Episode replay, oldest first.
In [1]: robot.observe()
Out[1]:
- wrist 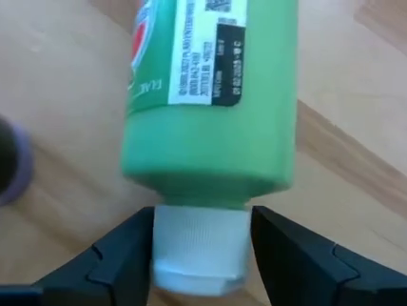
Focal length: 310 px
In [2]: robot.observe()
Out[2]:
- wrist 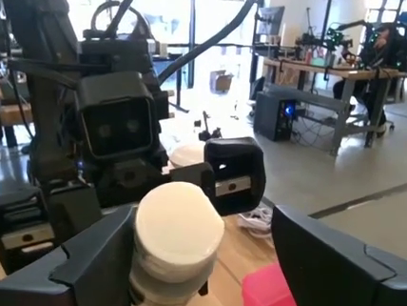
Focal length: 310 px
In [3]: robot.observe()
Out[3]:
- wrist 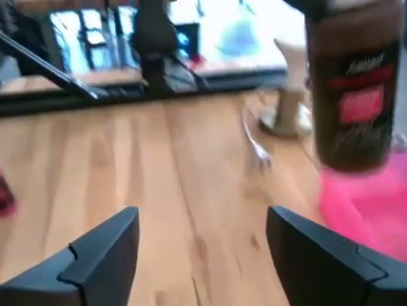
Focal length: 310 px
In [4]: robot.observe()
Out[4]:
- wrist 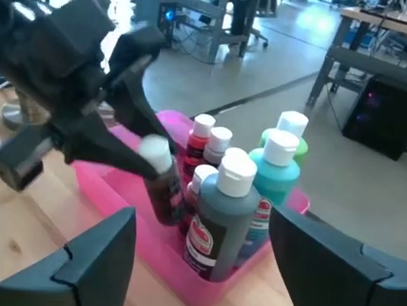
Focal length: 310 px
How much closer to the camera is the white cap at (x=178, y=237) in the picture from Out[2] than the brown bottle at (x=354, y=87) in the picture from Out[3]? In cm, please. 3.3
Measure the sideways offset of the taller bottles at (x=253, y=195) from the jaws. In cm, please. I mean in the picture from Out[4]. right by 4.6
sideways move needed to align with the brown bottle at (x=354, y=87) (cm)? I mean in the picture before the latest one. right by 6.0
